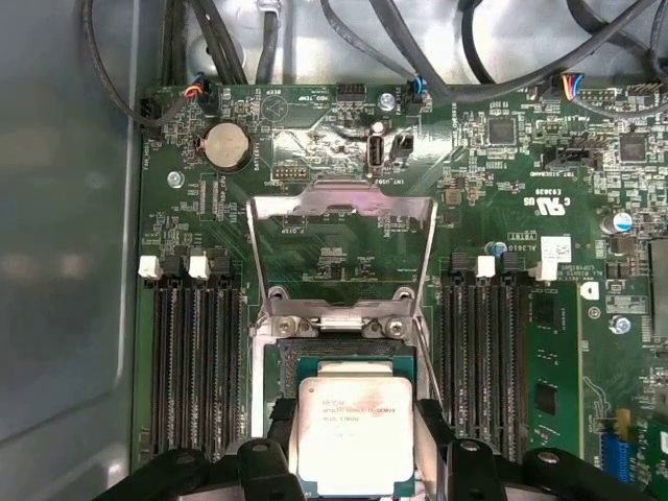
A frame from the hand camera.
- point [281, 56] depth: 0.205 m
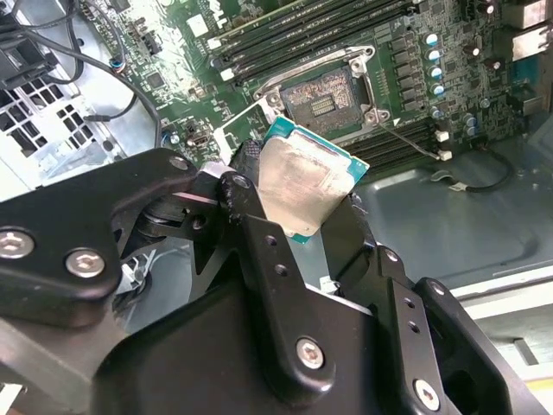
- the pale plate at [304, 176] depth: 0.143 m
